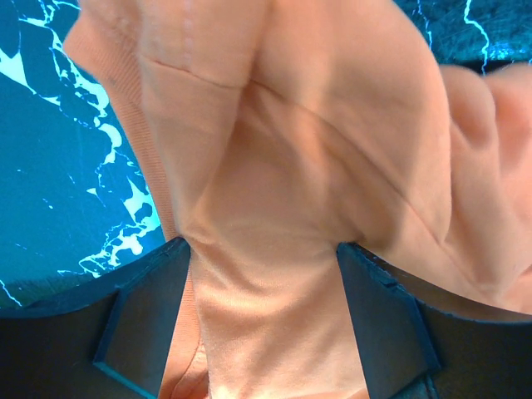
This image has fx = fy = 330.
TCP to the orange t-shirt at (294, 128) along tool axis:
1.0cm.
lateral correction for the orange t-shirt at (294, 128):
Right.
